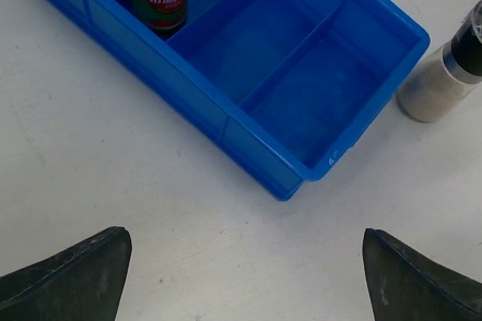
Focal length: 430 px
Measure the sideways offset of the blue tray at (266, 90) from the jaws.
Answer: 10 millimeters right
